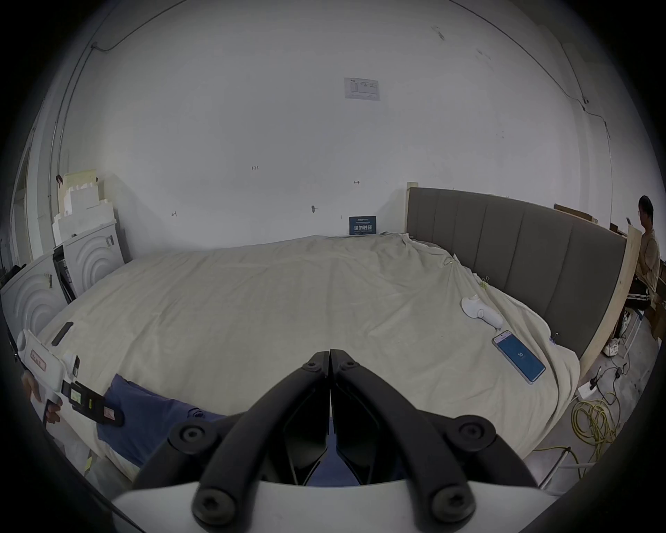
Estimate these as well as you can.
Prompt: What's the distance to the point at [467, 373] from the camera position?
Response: 28.1 centimetres.

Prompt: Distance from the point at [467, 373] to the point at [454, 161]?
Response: 144.7 centimetres.

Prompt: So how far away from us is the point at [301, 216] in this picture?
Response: 118.9 centimetres.

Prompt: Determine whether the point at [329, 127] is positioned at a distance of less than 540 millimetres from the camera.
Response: No.

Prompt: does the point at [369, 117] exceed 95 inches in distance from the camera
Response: No.

